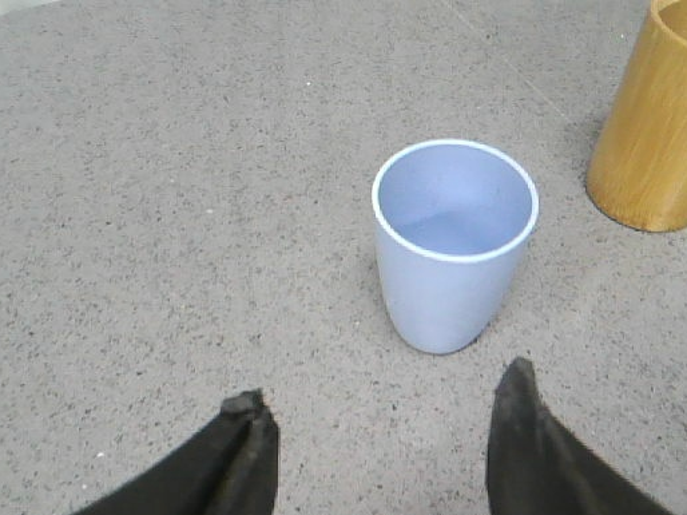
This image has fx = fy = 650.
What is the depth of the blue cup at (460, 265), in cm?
35.2
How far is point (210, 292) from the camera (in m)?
0.400
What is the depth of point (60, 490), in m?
0.327
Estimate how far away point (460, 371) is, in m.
0.372
